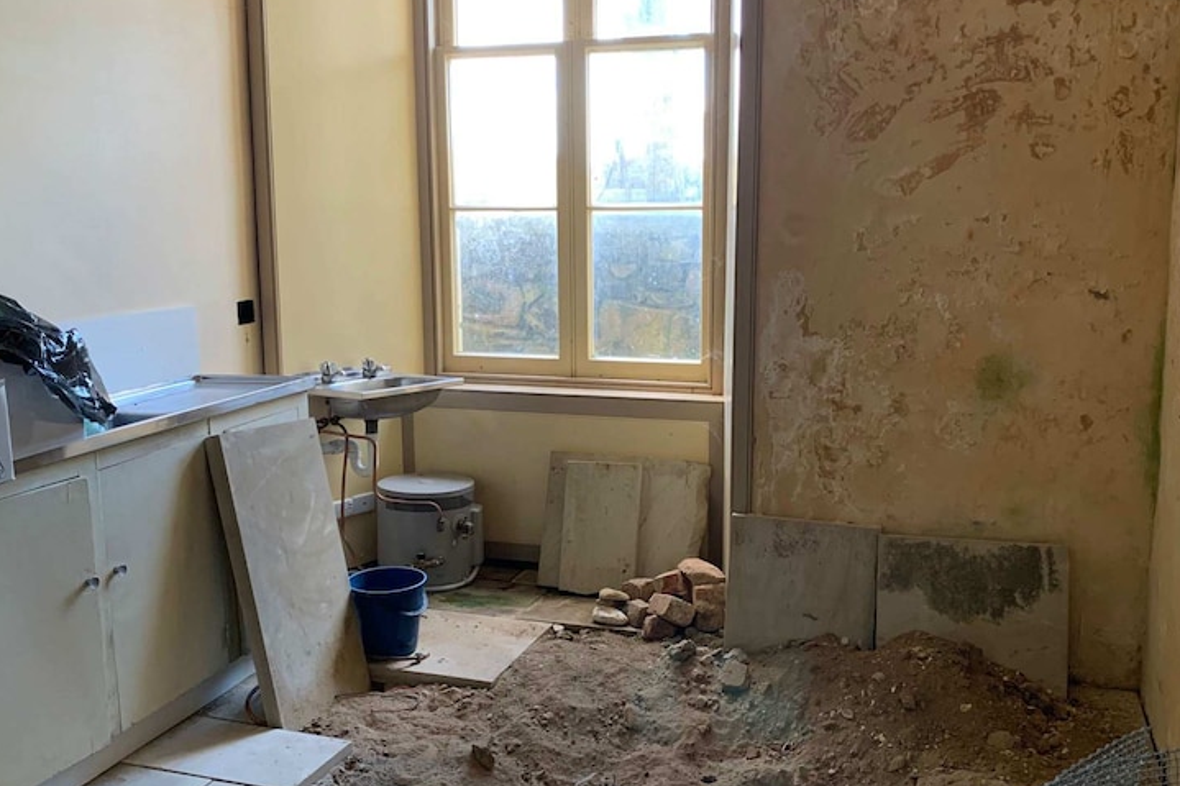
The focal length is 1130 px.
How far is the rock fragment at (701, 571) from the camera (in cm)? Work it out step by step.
Edges: (676, 568), (725, 579)
Actual size ≈ 18.1 cm
Size in pixels = √((725 − 676)² + (579 − 568)²) = 50 px
Depth = focal length × actual size ÷ size in pixels = 1130 × 18.1 ÷ 50 = 409.1 cm
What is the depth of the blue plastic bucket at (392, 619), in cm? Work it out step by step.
Edges: (387, 565), (387, 660)
Actual size ≈ 31.0 cm
Size in pixels = 660 − 565 = 95 px
Depth = focal length × actual size ÷ size in pixels = 1130 × 31.0 ÷ 95 = 368.7 cm
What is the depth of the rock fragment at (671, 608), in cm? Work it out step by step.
Edges: (649, 598), (694, 620)
Actual size ≈ 17.2 cm
Size in pixels = √((694 − 649)² + (620 − 598)²) = 50 px
Depth = focal length × actual size ÷ size in pixels = 1130 × 17.2 ÷ 50 = 388.7 cm
